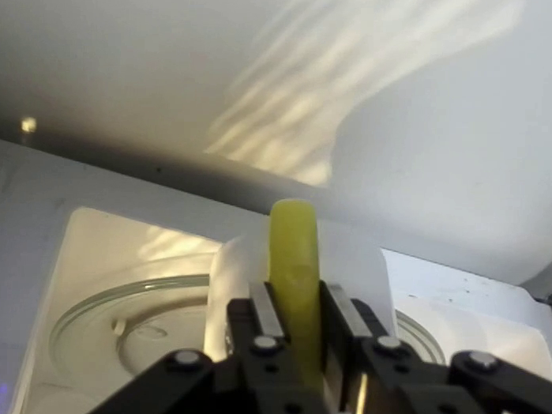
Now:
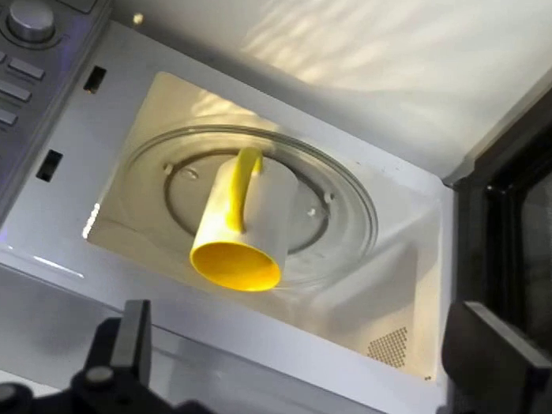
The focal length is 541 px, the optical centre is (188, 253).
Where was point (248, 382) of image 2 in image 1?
out of view
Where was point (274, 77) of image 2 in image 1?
[261, 182]
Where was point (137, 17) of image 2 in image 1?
[26, 124]
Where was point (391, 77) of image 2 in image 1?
[449, 163]
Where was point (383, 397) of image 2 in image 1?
out of view
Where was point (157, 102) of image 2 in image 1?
[82, 248]
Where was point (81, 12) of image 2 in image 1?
out of view
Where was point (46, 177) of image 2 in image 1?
out of view
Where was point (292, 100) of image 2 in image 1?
hidden
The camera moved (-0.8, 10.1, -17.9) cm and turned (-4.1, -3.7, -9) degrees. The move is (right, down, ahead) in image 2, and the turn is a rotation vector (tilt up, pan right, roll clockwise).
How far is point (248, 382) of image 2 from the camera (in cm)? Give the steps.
Match in image 1: out of view, so can't triangulate
Depth by eye ≈ 38.3 cm
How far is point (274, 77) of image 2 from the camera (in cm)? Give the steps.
Match in image 1: (261, 182)
Lens distortion: small
Without the rotation = (261, 182) rotated by (4.1, 3.7, 9) degrees = (311, 157)
Shift in y = 157 − 77 = 80 px
Pixels from centre = 157 − 253 = -96 px
Depth = (focal length × move down − pixels from centre × move ahead) / shift = (541 × 10.1 − (-96) × (-17.9)) / 80 = (5464.1 − 1718.4) / 80 = 3745.7 / 80 = 46.8 cm
